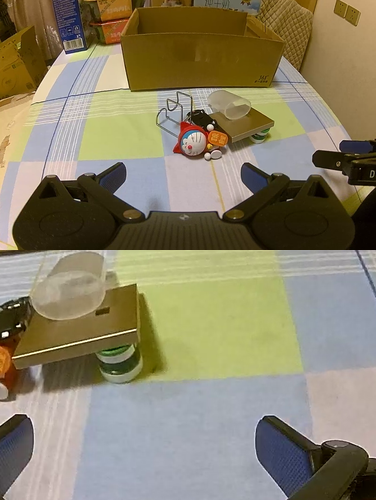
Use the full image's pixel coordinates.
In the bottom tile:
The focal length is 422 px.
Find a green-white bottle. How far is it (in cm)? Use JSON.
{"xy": [121, 365], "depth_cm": 28.1}
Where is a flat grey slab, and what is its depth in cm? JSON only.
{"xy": [85, 334], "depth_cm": 27.6}
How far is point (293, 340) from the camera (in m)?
0.287
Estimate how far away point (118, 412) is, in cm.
27.5
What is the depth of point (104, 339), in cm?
26.7
